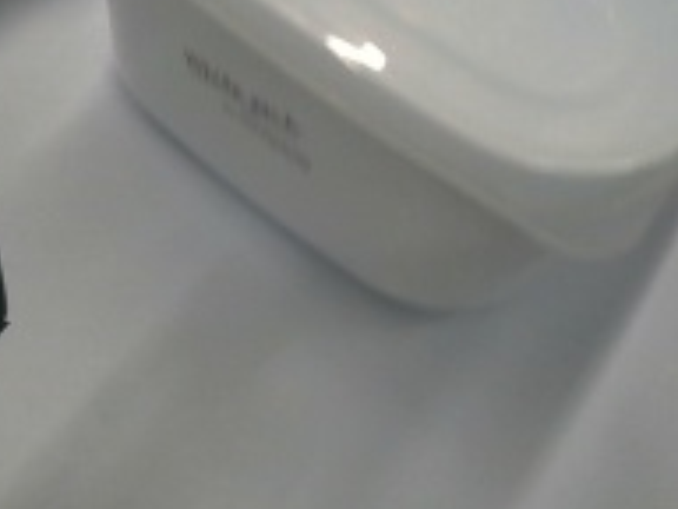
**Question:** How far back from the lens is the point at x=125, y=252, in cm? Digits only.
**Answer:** 15

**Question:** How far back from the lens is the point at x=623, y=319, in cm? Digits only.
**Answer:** 17

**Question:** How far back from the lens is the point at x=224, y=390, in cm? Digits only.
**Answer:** 15

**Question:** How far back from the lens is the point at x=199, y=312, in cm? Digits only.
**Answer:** 15

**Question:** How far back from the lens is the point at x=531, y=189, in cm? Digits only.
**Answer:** 11

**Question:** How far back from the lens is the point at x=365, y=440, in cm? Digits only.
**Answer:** 15

